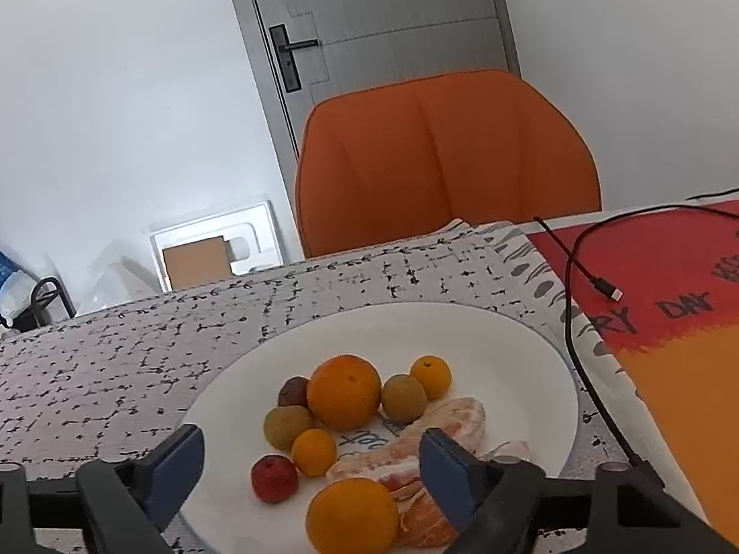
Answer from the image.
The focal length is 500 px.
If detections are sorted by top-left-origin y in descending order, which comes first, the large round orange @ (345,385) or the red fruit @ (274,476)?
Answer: The red fruit.
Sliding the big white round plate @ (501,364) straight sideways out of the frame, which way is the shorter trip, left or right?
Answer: Right.
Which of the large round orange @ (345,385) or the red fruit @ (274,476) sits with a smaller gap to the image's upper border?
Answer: The large round orange.
